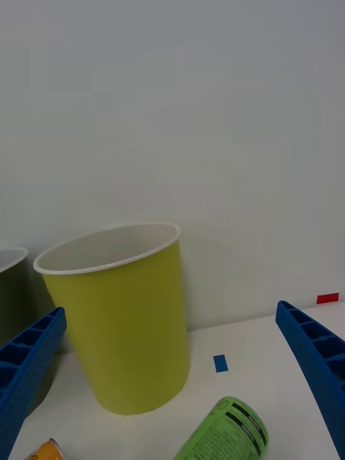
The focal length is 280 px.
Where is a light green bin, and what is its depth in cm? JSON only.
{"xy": [126, 316], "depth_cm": 33.8}
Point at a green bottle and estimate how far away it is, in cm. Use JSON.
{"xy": [226, 431], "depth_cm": 27.4}
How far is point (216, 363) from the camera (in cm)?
45.5
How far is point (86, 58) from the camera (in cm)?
41.6
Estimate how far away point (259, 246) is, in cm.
52.0
